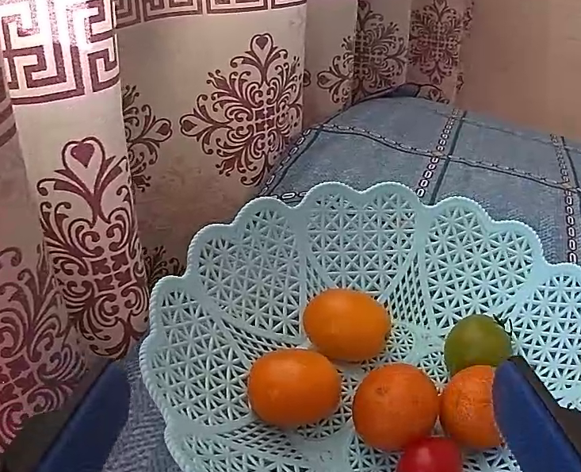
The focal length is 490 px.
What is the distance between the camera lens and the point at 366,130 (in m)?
0.47

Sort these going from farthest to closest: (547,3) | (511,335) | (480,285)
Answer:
(547,3), (480,285), (511,335)

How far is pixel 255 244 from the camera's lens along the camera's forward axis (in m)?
0.26

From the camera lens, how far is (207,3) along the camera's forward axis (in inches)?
13.68

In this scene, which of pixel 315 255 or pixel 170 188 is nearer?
pixel 315 255

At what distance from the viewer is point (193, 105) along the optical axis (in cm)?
39.5

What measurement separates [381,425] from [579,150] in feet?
1.49

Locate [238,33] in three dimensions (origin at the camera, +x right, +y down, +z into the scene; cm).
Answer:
(-4.2, -16.0, 36.2)

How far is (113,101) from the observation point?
0.21 meters

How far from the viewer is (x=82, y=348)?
223mm

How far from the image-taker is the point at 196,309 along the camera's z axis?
22.6 centimetres

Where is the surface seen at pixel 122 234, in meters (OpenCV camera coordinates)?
(-0.086, -0.001, 0.239)

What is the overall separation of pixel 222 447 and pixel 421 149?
13.61 inches

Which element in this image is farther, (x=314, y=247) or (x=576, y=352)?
(x=314, y=247)

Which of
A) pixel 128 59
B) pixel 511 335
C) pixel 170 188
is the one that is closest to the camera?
pixel 511 335

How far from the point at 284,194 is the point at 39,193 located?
20.2 cm

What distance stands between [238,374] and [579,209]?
12.30 inches

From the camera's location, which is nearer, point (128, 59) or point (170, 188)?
point (128, 59)

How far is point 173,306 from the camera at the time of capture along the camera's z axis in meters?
0.21

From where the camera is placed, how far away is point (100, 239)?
0.762 ft

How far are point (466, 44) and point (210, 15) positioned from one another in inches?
35.06

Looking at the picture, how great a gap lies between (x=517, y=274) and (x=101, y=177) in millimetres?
225

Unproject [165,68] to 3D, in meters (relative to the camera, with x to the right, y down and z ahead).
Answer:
(-0.101, -0.134, 0.368)
